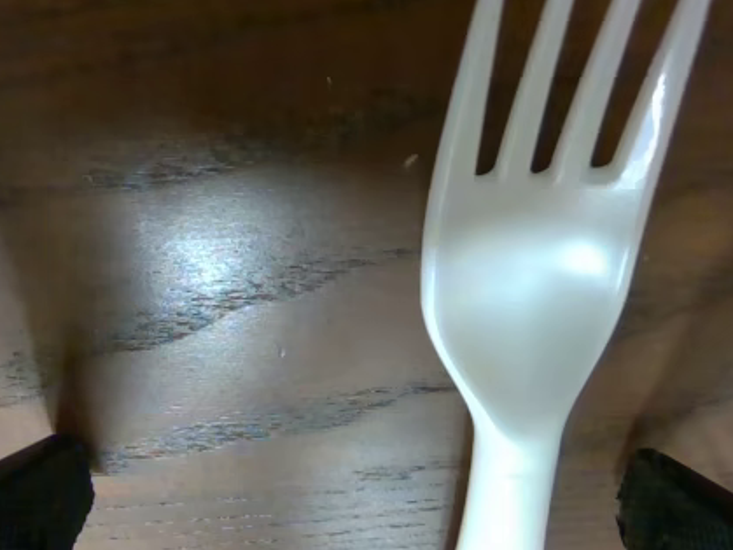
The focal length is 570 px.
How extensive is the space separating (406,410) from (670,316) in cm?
4.0

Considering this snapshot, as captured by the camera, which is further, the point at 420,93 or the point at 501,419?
the point at 501,419

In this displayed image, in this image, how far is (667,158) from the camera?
0.065 meters

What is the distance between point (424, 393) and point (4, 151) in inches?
2.50

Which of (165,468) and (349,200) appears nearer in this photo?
(349,200)

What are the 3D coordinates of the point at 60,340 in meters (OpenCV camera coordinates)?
(-0.044, 0.009, 0.079)

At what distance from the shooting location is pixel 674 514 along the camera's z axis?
8.0 centimetres

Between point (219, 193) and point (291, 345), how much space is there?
0.025 meters

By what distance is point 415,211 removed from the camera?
0.068m

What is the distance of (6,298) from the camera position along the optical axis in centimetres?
7.5

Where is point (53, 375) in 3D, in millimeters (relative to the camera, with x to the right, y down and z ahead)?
(-47, 15, 83)

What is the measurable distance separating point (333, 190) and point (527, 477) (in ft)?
0.191

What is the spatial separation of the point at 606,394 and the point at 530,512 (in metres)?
0.026

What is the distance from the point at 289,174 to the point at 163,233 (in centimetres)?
1.8

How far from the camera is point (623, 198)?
6.7cm

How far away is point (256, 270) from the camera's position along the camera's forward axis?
0.073 m

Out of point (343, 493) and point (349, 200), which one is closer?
point (349, 200)

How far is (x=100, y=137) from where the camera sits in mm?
62

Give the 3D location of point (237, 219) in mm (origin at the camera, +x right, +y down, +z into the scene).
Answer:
(-16, -7, 68)

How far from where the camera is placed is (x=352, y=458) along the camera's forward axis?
0.311 ft

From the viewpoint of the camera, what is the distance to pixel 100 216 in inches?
2.66
